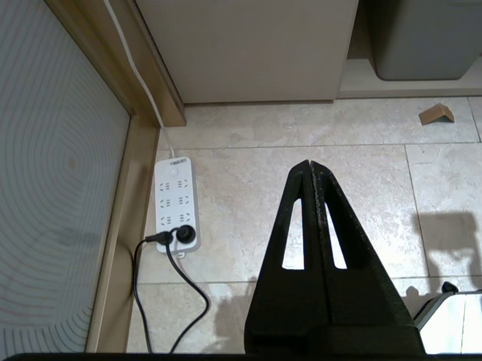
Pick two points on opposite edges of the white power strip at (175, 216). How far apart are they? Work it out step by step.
True size ~ 23.3 cm
Opposite edges: (171, 159), (179, 257)
Size in the image = sqrt((179 - 171)**2 + (257 - 159)**2) = 98 px
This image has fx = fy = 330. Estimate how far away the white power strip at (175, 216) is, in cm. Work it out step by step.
Depth = focal length * true size / size in the image = 330 * 23.3 / 98 = 78.5 cm
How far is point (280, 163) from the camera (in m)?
0.816
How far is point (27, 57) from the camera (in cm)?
44.5
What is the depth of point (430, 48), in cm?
75.2
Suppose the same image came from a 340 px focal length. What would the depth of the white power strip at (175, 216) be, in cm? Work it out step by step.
Depth = focal length * true size / size in the image = 340 * 23.3 / 98 = 80.8 cm
